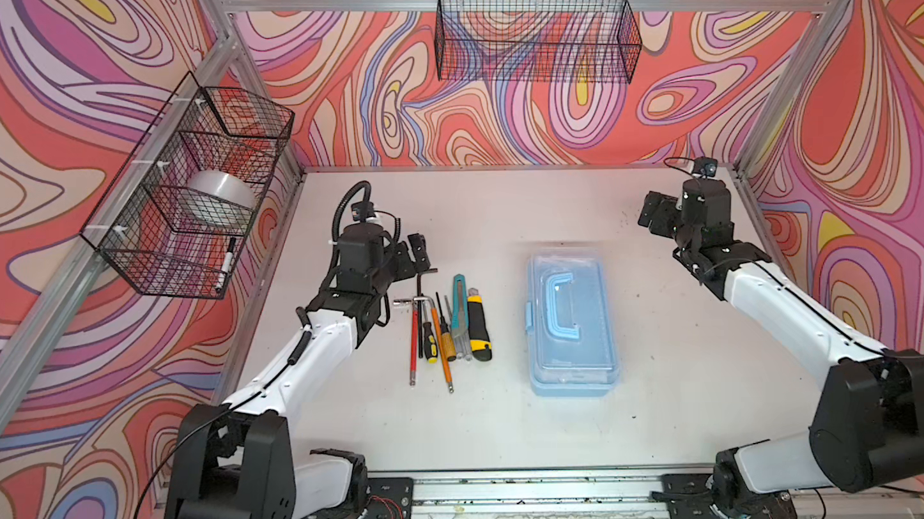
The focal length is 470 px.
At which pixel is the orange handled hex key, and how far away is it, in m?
(432, 307), 0.971 m
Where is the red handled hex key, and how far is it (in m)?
(414, 323), 0.941 m
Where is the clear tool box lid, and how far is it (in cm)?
(570, 325), 81.5 cm
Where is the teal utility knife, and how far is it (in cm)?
(460, 293), 98.4 cm
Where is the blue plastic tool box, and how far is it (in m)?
(570, 331), 0.811 m
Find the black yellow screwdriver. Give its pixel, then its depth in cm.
(430, 344), 90.2 cm
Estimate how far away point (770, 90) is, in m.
1.110
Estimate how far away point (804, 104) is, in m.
1.047
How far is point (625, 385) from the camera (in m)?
0.875
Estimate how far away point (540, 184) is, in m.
1.272
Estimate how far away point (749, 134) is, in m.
1.216
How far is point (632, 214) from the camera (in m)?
1.146
